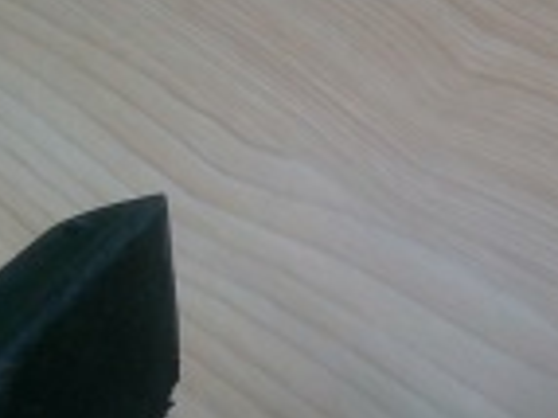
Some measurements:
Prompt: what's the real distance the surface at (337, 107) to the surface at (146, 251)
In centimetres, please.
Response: 13.1 cm

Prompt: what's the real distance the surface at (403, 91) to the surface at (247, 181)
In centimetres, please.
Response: 4.5 cm

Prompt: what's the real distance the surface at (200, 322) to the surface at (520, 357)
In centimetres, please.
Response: 6.6 cm

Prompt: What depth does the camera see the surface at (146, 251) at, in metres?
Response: 0.088 m

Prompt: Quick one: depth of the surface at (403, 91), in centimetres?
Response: 21.2 cm

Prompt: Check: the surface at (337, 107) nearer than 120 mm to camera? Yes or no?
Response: No

